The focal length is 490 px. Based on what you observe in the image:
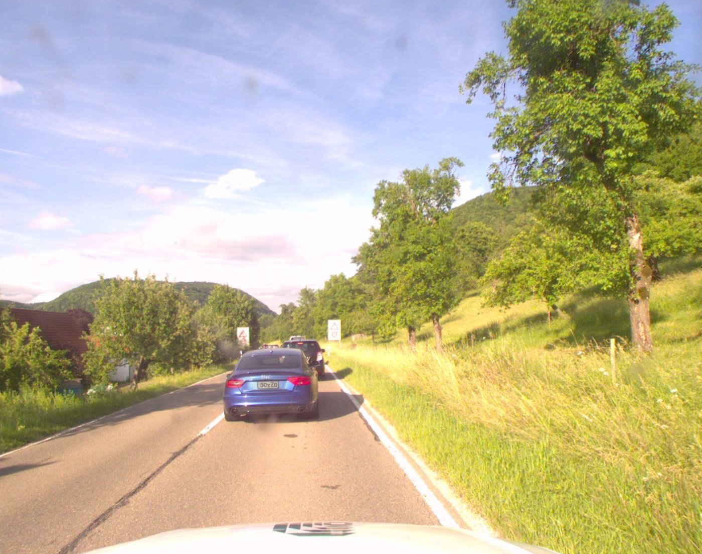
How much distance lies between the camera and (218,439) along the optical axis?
732 cm

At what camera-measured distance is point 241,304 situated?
56808 millimetres

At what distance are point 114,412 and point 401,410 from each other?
7317 millimetres

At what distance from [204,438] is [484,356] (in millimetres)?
7051

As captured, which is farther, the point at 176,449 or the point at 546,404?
the point at 546,404

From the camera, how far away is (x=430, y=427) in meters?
7.33

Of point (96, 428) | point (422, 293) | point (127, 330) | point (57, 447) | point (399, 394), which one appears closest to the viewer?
point (57, 447)

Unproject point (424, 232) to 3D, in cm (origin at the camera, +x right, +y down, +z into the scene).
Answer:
(303, -179, 2180)

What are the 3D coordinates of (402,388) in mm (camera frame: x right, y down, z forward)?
(1193, 2669, 11709)

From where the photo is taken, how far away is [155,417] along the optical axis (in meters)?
10.0

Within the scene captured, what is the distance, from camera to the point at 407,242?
22724mm

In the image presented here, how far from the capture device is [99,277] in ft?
83.0

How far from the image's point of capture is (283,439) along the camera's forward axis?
7.77 metres

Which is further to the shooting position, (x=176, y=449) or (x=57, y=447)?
(x=57, y=447)

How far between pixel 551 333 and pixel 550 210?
416 inches

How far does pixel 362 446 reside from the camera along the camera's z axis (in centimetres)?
672

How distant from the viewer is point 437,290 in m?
21.2

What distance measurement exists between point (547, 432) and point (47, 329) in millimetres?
49980

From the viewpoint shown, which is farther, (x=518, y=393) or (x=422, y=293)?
(x=422, y=293)

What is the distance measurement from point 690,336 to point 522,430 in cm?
717

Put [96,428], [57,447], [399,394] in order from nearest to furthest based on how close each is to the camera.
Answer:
[57,447]
[96,428]
[399,394]

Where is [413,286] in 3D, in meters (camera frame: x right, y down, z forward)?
(2.57, 0.46, 21.28)

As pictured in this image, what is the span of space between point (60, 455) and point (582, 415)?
696 centimetres
